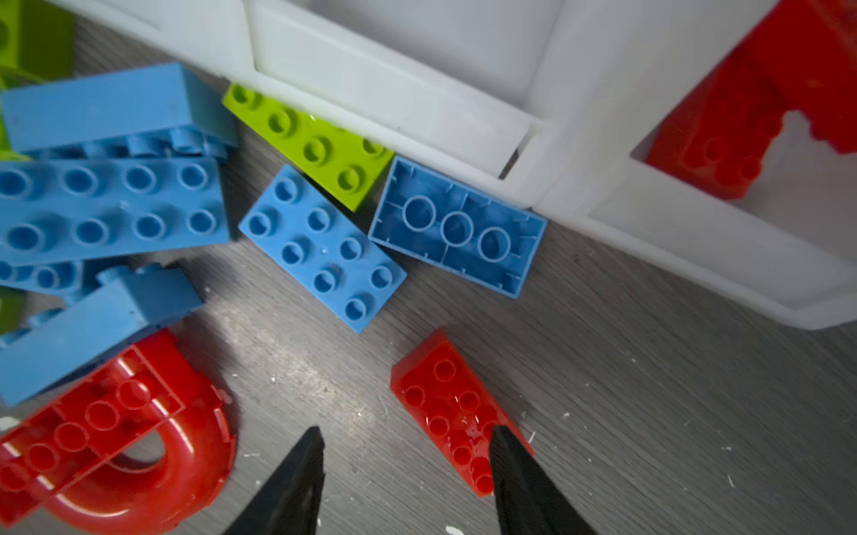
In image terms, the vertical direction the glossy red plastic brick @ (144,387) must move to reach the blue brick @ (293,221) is up.
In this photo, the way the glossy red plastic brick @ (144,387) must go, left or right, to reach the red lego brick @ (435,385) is right.
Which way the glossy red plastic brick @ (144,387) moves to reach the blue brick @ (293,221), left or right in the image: right.
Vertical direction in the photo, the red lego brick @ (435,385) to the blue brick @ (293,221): up.
